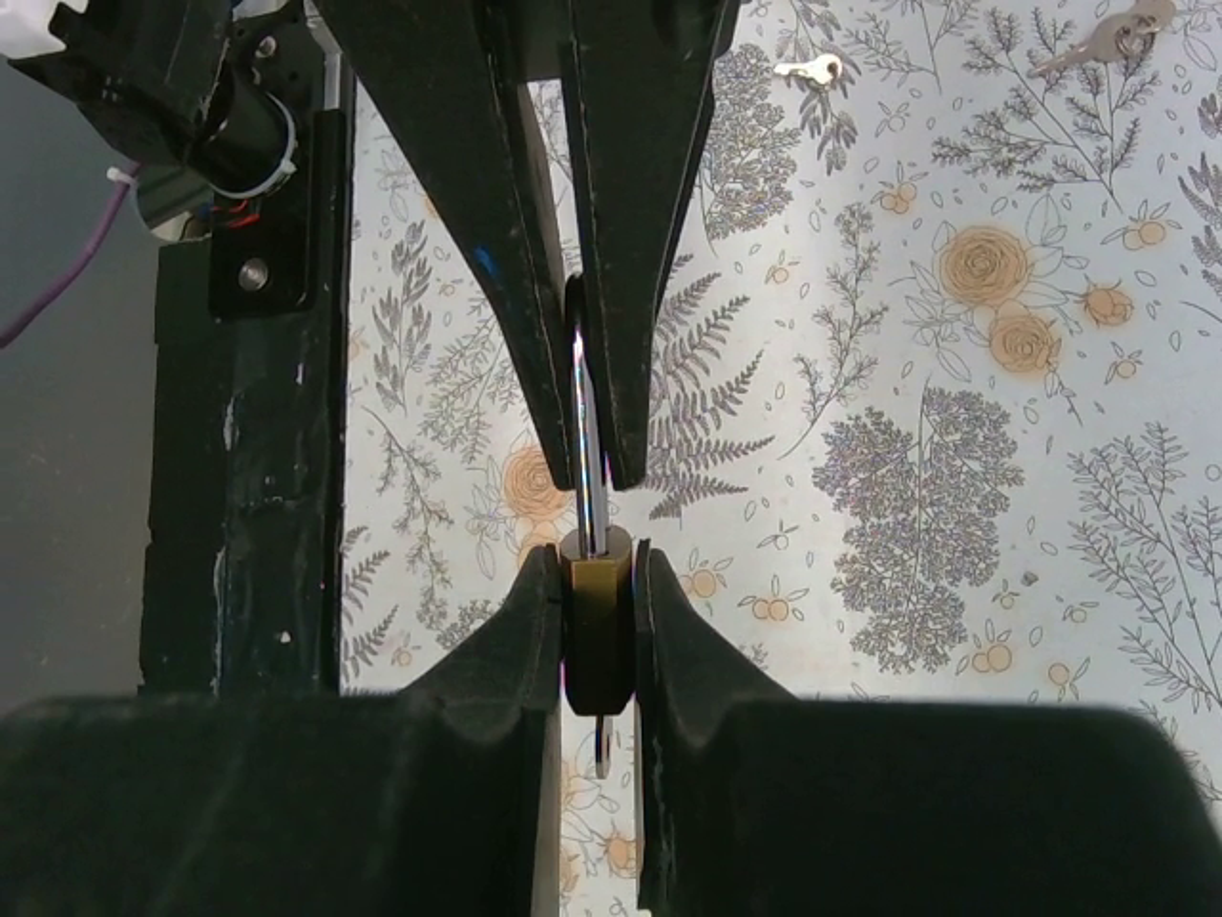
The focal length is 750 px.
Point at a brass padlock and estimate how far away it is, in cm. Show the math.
Position in the image: (600, 631)
Endpoints: (596, 559), (602, 715)
Size in the image = √((602 − 596)² + (715 − 559)²) = 156 px
Actual size ≈ 2.6 cm
Distance = focal length × actual size ÷ size in the image = 750 × 2.6 ÷ 156 = 12.5 cm
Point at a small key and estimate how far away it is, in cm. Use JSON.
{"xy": [825, 67], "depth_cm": 37.9}
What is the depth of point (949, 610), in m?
0.33
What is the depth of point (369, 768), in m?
0.04
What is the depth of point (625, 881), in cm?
34.9
